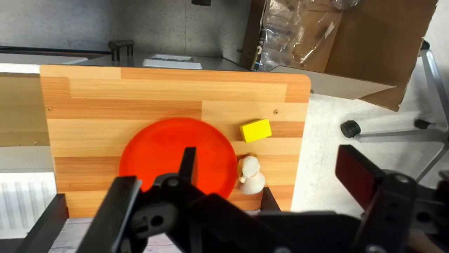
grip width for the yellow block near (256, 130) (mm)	32
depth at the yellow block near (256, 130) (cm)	40.8
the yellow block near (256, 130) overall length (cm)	4.8
